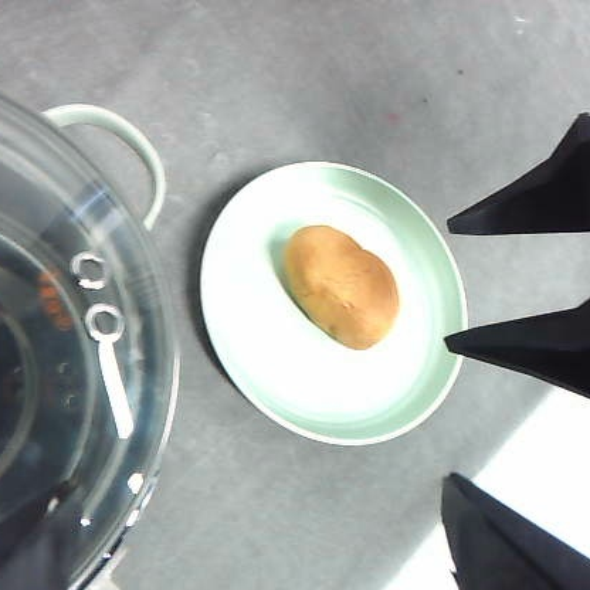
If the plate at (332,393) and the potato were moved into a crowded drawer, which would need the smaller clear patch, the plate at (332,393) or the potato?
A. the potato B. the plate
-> A
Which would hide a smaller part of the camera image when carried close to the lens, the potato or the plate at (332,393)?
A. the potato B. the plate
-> A
